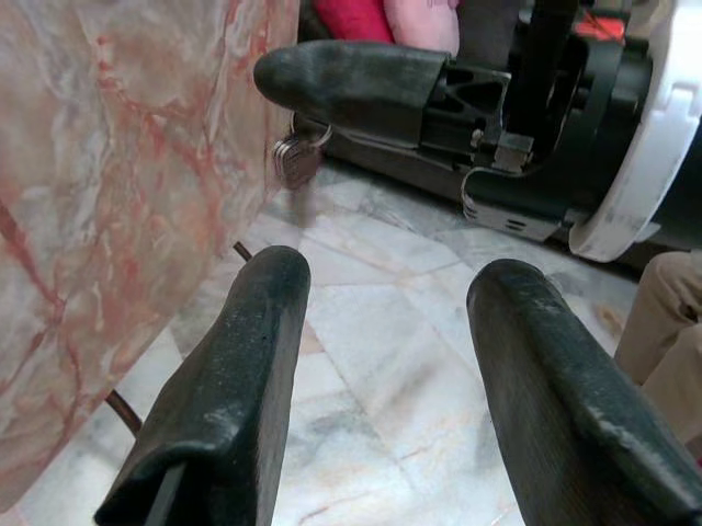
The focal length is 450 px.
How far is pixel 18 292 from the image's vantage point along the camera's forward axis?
0.417 m

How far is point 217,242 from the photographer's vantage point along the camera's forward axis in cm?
83.1

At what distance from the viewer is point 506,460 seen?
8.3 centimetres

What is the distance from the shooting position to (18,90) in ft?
1.180

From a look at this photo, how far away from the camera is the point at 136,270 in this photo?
0.596 m

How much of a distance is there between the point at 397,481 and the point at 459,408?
241 mm

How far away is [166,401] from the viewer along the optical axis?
6.2 centimetres

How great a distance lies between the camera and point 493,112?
11.5 centimetres

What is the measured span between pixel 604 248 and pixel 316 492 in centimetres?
81.6

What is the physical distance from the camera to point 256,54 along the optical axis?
76.2 cm

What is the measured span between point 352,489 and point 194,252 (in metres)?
0.522

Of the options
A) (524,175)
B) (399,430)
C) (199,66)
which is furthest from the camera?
(399,430)

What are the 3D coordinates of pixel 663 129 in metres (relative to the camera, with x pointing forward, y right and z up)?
(0.092, 0.067, 0.028)

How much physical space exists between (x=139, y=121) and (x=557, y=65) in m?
0.521

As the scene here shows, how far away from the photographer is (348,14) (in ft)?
3.982

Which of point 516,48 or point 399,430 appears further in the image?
point 399,430

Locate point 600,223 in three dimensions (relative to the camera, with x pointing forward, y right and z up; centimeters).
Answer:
(10.8, 6.2, 1.0)

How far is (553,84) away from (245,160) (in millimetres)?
797

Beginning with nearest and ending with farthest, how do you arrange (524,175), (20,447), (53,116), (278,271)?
(278,271) < (524,175) < (53,116) < (20,447)

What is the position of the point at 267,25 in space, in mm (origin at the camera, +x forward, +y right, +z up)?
(776, -146, 424)

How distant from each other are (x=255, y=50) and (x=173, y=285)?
0.426m

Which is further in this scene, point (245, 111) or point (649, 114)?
point (245, 111)

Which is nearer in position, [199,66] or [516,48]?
[516,48]
